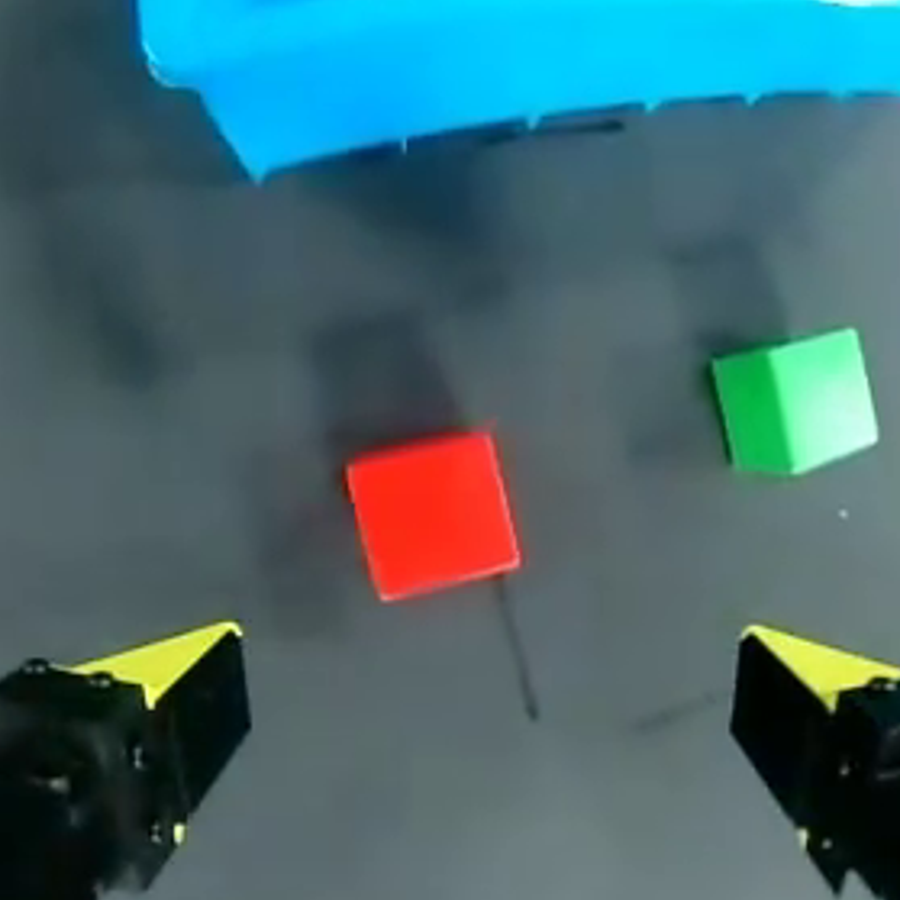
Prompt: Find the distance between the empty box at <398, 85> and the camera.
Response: 12.5 cm

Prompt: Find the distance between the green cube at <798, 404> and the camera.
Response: 14.5 cm

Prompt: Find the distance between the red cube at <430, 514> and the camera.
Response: 13.3 cm

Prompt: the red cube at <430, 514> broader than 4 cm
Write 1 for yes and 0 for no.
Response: 0

